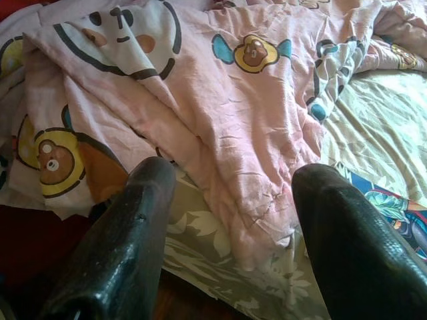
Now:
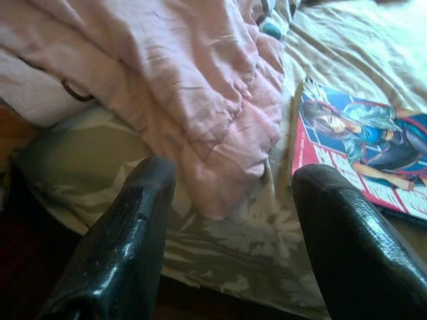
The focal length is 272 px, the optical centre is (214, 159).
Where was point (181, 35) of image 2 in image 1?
[246, 121]
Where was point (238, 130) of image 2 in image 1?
[276, 210]
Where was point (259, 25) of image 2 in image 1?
[308, 105]
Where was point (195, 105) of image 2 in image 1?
[249, 187]
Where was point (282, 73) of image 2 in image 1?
[319, 156]
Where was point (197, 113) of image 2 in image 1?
[249, 194]
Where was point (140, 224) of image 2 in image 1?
on the gripper
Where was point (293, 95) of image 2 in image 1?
hidden
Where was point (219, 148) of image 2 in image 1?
[260, 222]
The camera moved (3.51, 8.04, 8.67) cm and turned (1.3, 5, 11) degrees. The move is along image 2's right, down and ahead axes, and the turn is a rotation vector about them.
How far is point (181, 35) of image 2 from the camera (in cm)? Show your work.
In image 1: (246, 121)
Lens distortion: small
With the camera's turn undone = (246, 121) rotated by (-1.3, -5, -11) degrees = (215, 124)
Shift in y = 124 - 35 = 89 px
Pixels from centre = 124 - 159 = -35 px
Depth = (focal length * move down - pixels from centre * move ahead) / shift = (272 * 8.04 - (-35) * 8.67) / 89 = (2186.88 - (-303.45)) / 89 = 2490.33 / 89 = 28.0 cm
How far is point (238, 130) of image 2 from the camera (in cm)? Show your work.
In image 1: (276, 210)
Lens distortion: small
With the camera's turn undone = (276, 210) rotated by (-1.3, -5, -11) degrees = (261, 205)
Shift in y = 205 - 130 = 75 px
Pixels from centre = 205 - 159 = 46 px
Depth = (focal length * move down - pixels from centre * move ahead) / shift = (272 * 8.04 - 46 * 8.67) / 75 = (2186.88 - 398.82) / 75 = 1788.06 / 75 = 23.8 cm
